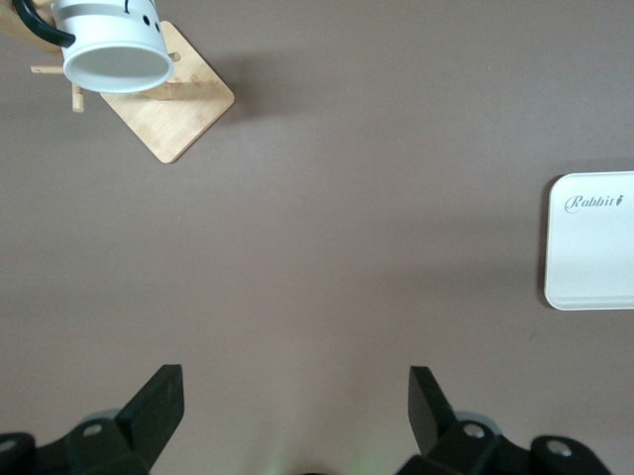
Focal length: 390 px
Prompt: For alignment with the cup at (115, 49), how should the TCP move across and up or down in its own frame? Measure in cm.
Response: left: 16.7 centimetres, up: 21.3 centimetres

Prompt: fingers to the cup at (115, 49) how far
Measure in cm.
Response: 32.6 centimetres

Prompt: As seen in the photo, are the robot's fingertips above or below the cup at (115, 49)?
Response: below

